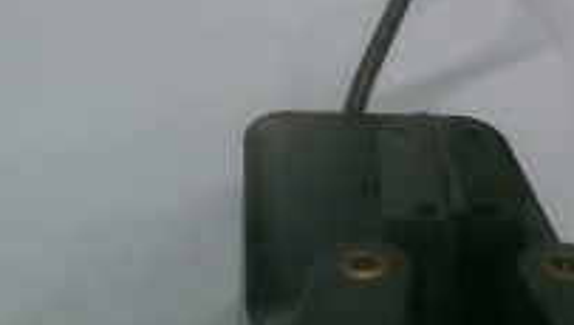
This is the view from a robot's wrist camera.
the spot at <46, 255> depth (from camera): 0.188 m
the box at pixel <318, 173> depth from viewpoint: 0.108 m
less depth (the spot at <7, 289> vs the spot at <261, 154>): The spot at <261, 154>
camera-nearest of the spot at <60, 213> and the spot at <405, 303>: The spot at <405, 303>
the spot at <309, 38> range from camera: 0.283 m
